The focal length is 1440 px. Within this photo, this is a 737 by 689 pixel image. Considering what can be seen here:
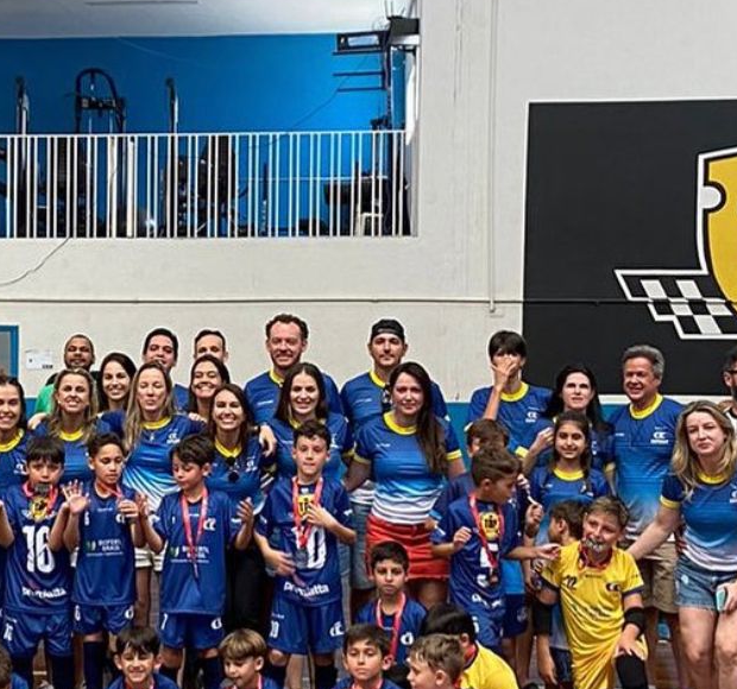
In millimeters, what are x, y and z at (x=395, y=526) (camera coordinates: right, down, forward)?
(125, 875, 6925)

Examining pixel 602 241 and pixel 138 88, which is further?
pixel 138 88

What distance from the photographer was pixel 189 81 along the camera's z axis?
53.6 feet

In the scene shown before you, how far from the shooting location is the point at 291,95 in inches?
641

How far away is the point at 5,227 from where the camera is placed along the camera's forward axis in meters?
13.2

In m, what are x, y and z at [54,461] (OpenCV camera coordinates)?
(-1.45, 0.54, 6.52)

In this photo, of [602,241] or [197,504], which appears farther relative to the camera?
[602,241]

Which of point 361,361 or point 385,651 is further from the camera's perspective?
point 361,361

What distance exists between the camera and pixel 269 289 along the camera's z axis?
12492 millimetres

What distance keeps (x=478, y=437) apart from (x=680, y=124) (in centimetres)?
616

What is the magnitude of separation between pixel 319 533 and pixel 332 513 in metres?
0.11

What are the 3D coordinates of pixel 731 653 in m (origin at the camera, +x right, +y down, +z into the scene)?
(1.56, 1.34, 6.36)

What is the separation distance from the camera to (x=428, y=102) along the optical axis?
479 inches

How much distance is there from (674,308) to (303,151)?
4.57m

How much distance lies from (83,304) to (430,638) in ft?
25.7

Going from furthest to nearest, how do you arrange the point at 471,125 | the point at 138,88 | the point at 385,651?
the point at 138,88
the point at 471,125
the point at 385,651

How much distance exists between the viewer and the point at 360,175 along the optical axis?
1294cm

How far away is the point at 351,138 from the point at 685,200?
3.76 metres

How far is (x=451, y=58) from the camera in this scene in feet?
39.8

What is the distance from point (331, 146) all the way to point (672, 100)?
3754 millimetres

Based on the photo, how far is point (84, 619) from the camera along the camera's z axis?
21.6 feet

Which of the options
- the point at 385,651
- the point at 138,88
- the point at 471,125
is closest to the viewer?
the point at 385,651

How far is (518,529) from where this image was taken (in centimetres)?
686
